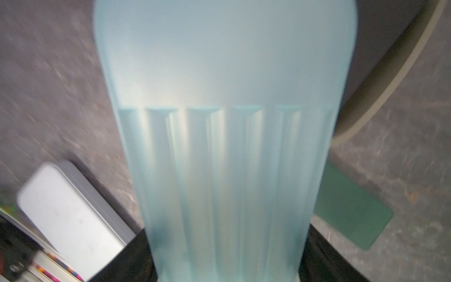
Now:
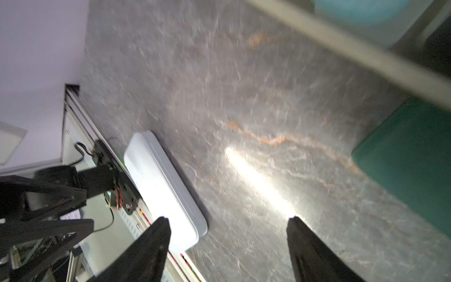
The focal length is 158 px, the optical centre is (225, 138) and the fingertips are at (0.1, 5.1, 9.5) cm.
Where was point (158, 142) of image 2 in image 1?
[80, 173]
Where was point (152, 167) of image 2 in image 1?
[74, 201]
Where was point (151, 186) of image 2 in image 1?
[71, 225]
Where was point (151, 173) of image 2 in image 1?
[72, 208]
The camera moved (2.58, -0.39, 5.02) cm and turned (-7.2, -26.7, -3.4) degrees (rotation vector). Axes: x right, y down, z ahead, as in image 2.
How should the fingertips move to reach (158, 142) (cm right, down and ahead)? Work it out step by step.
Match in image 1: (80, 173)
Lens distortion: small
With the camera's turn undone = (80, 173) rotated by (7.2, 26.7, 3.4) degrees = (180, 142)
Shift in x = 180 − 158 = 22 px
Pixels from centre = 180 − 225 = -45 px
Depth = (focal length × move right − pixels from centre × move ahead) / shift = (158 × 2.58 − (-45) × 5.02) / 22 = (407.64 − (-225.9)) / 22 = 633.54 / 22 = 28.8 cm
Right of the camera = (x − centre x) × depth / focal length = (158 − 225) × 28.8 / 158 = -12.2 cm
Down from the camera = (y − centre y) × depth / focal length = (142 − 138) × 28.8 / 158 = 0.7 cm
Offset = (right, down, depth) − fingertips = (-12.2, 0.7, 28.8) − (0.1, 5.1, 9.5) = (-12.3, -4.4, 19.3) cm
Between the fingers? no
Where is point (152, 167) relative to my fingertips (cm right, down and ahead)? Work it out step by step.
Match in image 1: (74, 201)
Lens distortion: small
With the camera's turn undone = (74, 201) rotated by (7.2, 26.7, 3.4) degrees = (177, 162)
Shift in x = 177 − 152 = 25 px
Pixels from centre = 177 − 225 = -48 px
Depth = (focal length × move right − pixels from centre × move ahead) / shift = (158 × 2.58 − (-48) × 5.02) / 25 = (407.64 − (-240.96)) / 25 = 648.6 / 25 = 25.9 cm
Right of the camera ≈ -12.0 cm
Down from the camera ≈ 4.5 cm
Offset = (right, down, depth) − fingertips = (-12.0, 4.5, 25.9) − (0.1, 5.1, 9.5) = (-12.1, -0.6, 16.4) cm
Between the fingers? no
